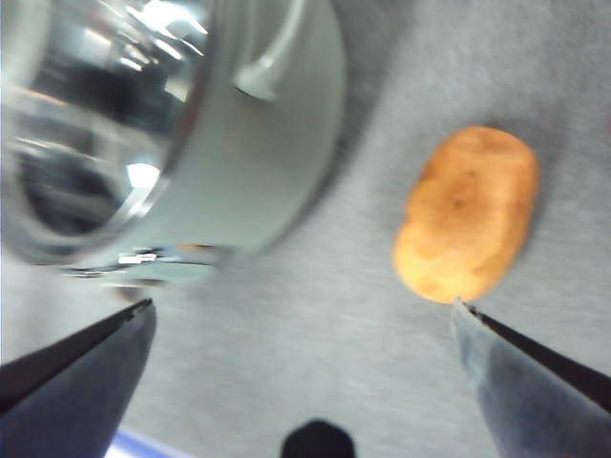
The depth of the potato located at [467, 214] is 0.206 m.
The depth of the surface at [228, 416] is 0.346 m.
The depth of the surface at [497, 115] is 0.253 m.
